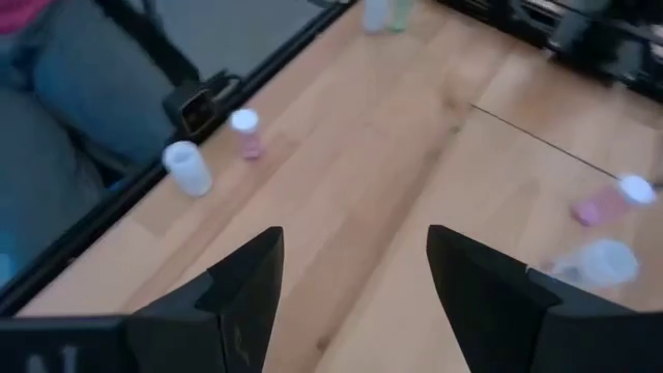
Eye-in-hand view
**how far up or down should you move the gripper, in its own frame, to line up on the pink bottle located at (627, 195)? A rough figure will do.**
down by 50mm

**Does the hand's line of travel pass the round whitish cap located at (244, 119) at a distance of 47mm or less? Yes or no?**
no

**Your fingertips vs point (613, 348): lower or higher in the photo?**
higher

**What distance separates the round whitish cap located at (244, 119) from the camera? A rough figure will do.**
339mm

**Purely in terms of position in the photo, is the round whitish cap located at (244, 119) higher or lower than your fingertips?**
higher

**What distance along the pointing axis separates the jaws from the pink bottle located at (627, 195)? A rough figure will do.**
161mm

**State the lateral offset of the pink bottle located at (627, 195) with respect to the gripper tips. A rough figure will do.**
right by 238mm

